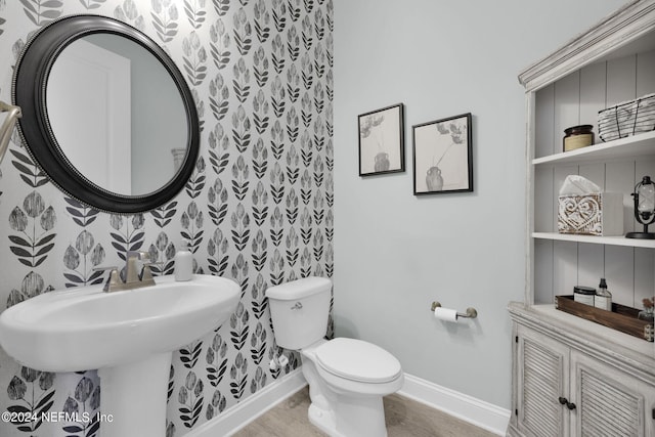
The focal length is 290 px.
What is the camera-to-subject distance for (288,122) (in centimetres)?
191

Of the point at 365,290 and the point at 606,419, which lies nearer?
the point at 606,419

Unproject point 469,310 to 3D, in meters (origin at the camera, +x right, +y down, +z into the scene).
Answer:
(0.78, 0.50, 1.61)

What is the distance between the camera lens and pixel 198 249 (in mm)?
1437

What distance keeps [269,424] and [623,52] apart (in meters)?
2.36

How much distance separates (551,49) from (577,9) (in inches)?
6.5

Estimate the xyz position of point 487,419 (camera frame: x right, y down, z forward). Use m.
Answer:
(0.85, 1.07, 1.57)

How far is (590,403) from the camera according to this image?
1069mm

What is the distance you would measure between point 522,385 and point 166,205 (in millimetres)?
1815

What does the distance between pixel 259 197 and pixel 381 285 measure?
997 mm

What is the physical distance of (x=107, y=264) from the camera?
3.80 feet

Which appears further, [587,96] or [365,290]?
[365,290]

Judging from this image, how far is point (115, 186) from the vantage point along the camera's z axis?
118cm

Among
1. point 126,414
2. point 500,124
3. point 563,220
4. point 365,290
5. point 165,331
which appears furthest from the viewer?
point 365,290

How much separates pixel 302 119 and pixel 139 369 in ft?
5.36

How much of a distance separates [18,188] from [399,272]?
1.82 meters

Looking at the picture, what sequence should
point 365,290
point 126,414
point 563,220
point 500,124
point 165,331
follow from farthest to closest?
1. point 365,290
2. point 500,124
3. point 563,220
4. point 126,414
5. point 165,331

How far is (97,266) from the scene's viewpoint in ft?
3.72

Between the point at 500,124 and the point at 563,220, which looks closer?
the point at 563,220

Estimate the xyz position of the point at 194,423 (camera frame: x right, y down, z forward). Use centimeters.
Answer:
(-63, 98, 141)

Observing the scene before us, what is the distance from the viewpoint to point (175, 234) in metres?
1.35

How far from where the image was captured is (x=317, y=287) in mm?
1797

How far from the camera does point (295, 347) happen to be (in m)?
1.74
